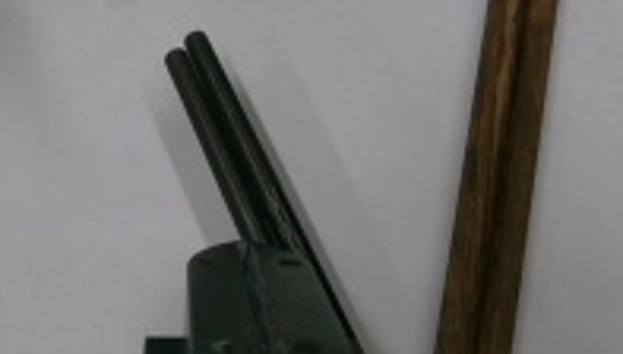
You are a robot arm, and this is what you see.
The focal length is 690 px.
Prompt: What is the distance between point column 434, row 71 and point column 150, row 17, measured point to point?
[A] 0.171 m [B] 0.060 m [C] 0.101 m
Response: [B]

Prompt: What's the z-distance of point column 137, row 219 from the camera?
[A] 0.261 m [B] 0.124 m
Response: [B]

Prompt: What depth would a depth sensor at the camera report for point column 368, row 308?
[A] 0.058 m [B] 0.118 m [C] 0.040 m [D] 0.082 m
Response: [B]

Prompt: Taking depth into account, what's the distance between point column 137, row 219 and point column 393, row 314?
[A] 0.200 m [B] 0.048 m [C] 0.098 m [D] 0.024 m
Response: [B]

